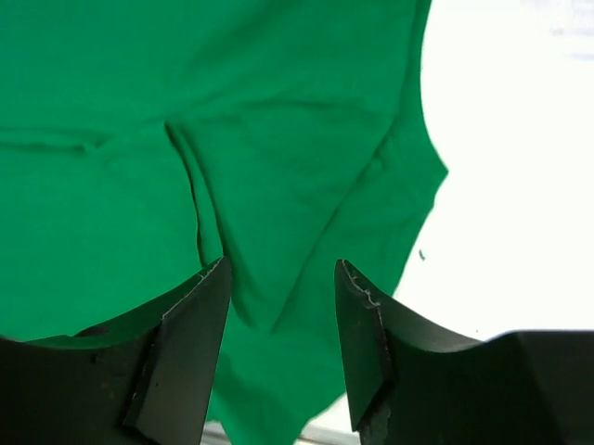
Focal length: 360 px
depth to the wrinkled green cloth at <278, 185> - 23.4 cm
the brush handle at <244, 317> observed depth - brush handle not visible
